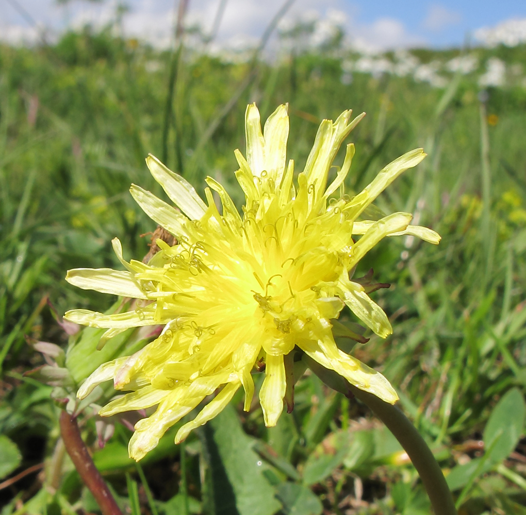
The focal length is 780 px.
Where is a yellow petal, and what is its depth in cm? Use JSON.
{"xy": [113, 319], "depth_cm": 7.8}
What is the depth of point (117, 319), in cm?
7.8
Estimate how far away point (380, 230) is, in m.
0.072
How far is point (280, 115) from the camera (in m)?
0.086
